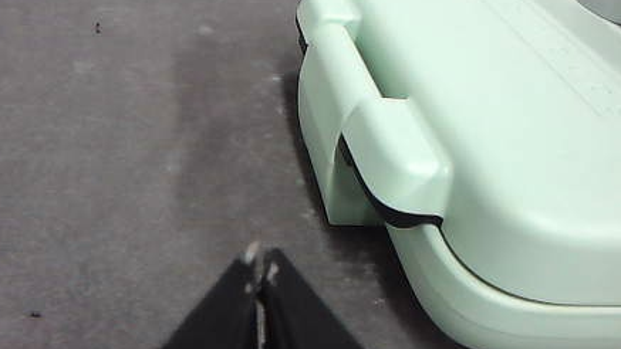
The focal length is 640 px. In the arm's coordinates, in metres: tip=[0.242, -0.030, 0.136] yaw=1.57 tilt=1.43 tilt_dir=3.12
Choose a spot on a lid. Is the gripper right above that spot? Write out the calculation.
Lid: at (570, 131)
Spot straight below the gripper: below the image
Gap right in the image ≈ 0.120 m
Gap up in the image ≈ 0.117 m
Image right, in the arm's axes = (cos(yaw), sin(yaw)) = (cos(1.57), sin(1.57)) = (0.001, 1.000)
Image up, in the arm's axes = (-sin(yaw), cos(yaw)) = (-1.000, 0.001)
Move = gap right * image right + gap up * image up = 0.120 * (0.001, 1.000) + 0.117 * (-1.000, 0.001) = (-0.117, 0.120) m
New position = tip + move = (0.242, -0.030) + (-0.117, 0.120) = (0.125, 0.090) m
Length of the move = sqrt((-0.117)^2 + 0.120^2) = 0.168 m
Lined up (within 0.02 m)? 0.168 >= 0.02, so no
